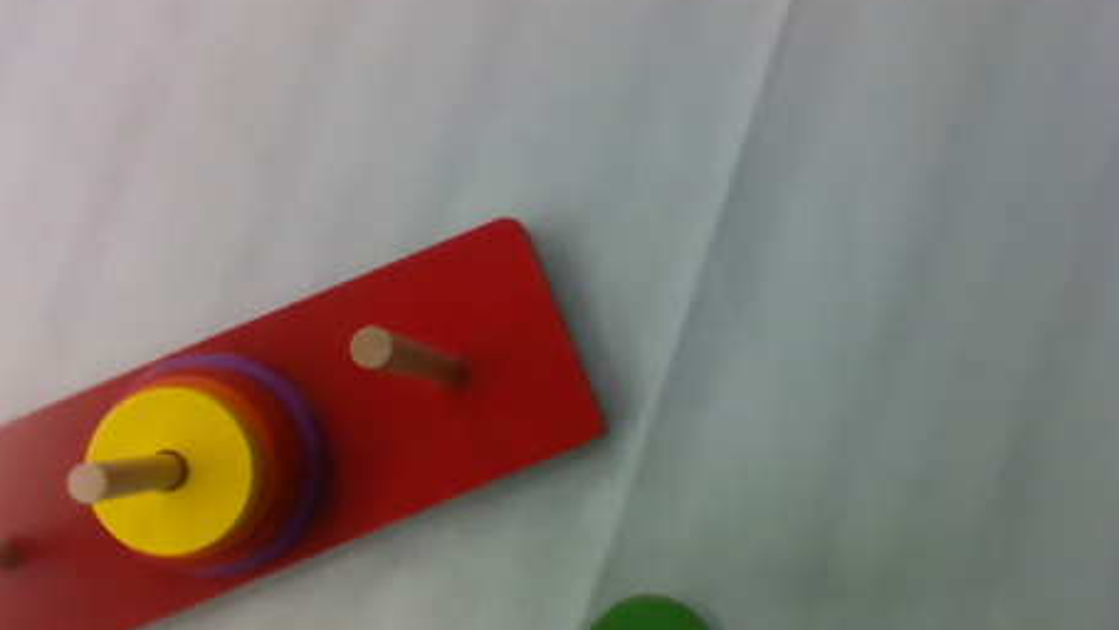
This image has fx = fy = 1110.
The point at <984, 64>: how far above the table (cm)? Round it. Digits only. 0
